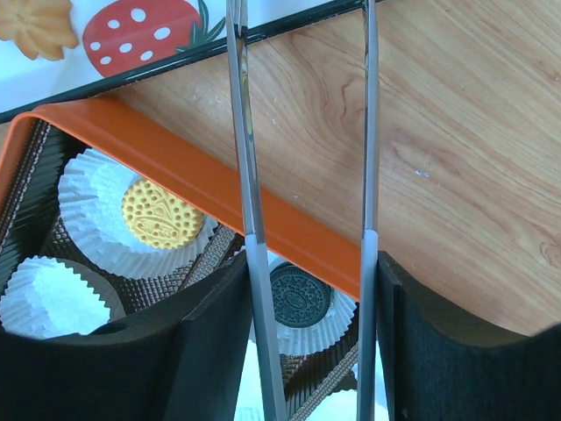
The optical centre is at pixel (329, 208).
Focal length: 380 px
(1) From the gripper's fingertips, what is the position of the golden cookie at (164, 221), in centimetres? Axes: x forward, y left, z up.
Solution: (8.2, 9.5, 1.1)
